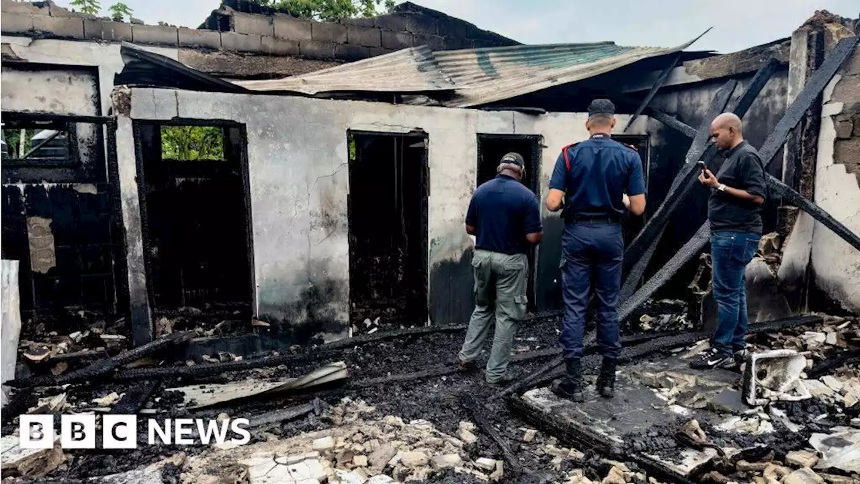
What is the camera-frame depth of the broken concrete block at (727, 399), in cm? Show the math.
Edges: (710, 402), (750, 409)
Actual size across the line of sight: about 28.8 cm
Apparent size = sqrt((750 - 710)^2 + (409 - 402)^2) = 41 px
Focal length: about 540 px
Distance = focal length * actual size / apparent size = 540 * 28.8 / 41 = 379.3 cm
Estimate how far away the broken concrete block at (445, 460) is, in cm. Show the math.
Edges: (430, 462), (462, 460)
Actual size across the line of sight: about 18.9 cm
Apparent size = sqrt((462 - 430)^2 + (462 - 460)^2) = 32 px
Distance = focal length * actual size / apparent size = 540 * 18.9 / 32 = 318.9 cm
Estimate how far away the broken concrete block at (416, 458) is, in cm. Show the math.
Edges: (400, 461), (429, 457)
Actual size across the line of sight: about 17.6 cm
Apparent size = sqrt((429 - 400)^2 + (461 - 457)^2) = 29 px
Distance = focal length * actual size / apparent size = 540 * 17.6 / 29 = 327.7 cm
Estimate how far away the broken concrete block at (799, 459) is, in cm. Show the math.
Edges: (784, 459), (818, 459)
Actual size across the line of sight: about 19.3 cm
Apparent size = 818 - 784 = 34 px
Distance = focal length * actual size / apparent size = 540 * 19.3 / 34 = 306.5 cm
